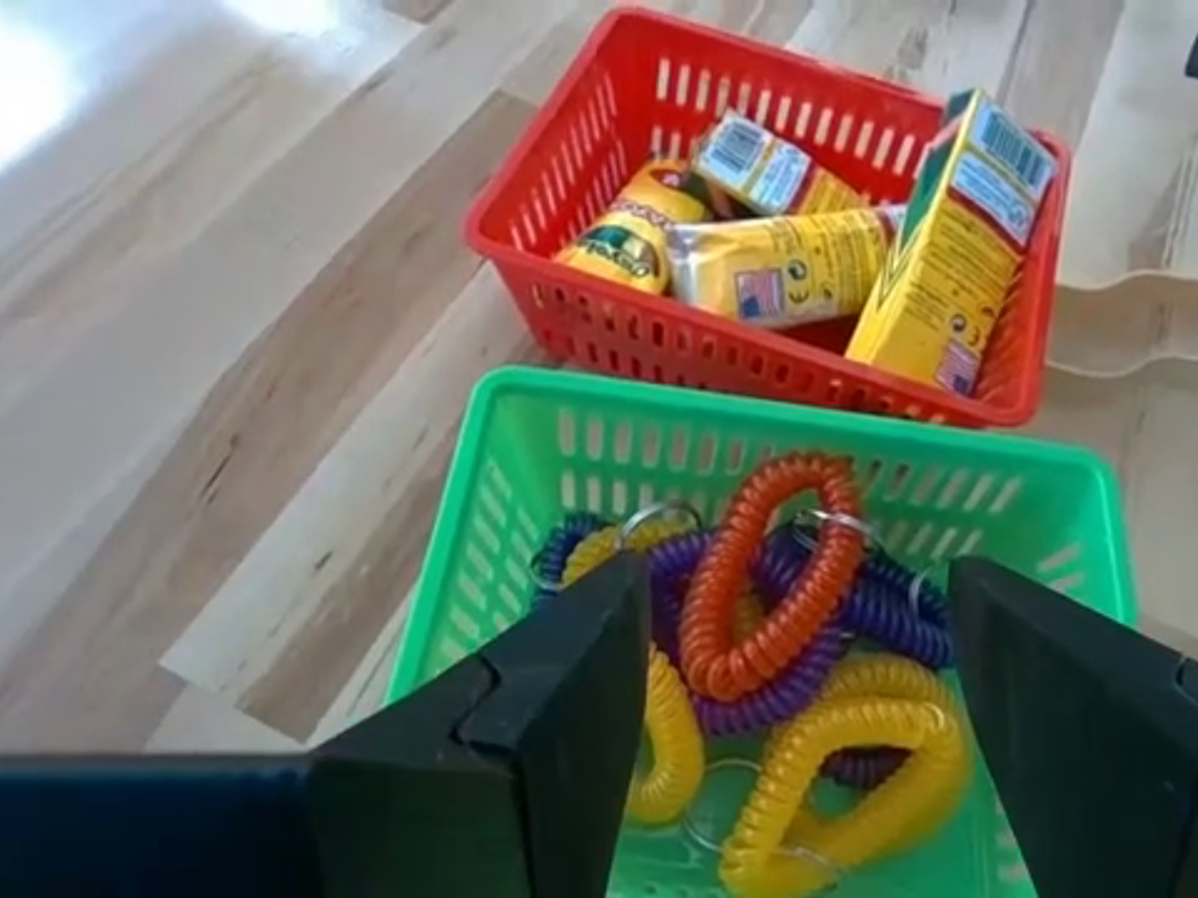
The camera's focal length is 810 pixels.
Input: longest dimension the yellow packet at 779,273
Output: 61 millimetres
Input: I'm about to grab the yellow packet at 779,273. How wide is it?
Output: 30 millimetres
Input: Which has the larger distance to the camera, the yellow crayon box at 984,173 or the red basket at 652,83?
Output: the red basket
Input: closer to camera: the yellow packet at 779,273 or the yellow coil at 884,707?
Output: the yellow coil
